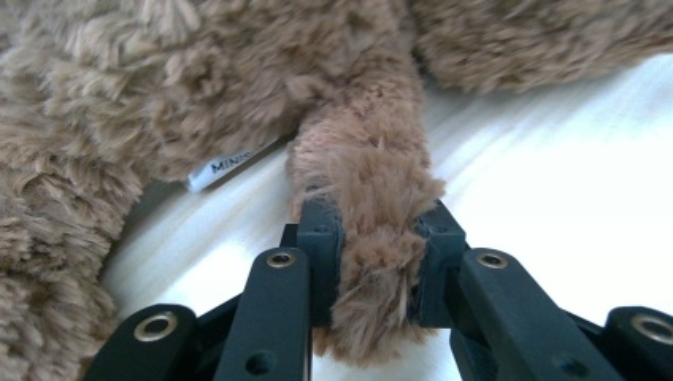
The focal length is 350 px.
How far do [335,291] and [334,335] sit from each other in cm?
1.3

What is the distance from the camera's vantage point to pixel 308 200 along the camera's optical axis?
0.291ft

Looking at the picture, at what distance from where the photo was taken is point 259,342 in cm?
5.1

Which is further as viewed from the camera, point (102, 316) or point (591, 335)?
point (102, 316)

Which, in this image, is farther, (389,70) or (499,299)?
(389,70)

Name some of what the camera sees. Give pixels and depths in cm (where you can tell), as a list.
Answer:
- brown teddy bear (157, 88)
- clamped plush limb (373, 238): 8.1 cm
- small white sewn-in tag (224, 165)

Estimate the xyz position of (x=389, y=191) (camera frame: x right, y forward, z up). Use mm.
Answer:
(13, 86, 0)

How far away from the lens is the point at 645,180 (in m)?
0.130

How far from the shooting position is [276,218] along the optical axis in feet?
0.426

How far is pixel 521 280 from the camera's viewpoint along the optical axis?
6.4 cm

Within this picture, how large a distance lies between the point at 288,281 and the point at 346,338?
0.097 feet

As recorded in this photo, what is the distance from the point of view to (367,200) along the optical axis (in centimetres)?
8.5

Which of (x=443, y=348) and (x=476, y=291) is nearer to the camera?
(x=476, y=291)

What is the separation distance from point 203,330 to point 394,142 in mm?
65

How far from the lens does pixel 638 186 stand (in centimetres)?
12.9

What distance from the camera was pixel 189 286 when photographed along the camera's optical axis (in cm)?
12.1

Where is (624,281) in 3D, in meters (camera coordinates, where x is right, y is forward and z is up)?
(0.098, 0.116, -0.031)
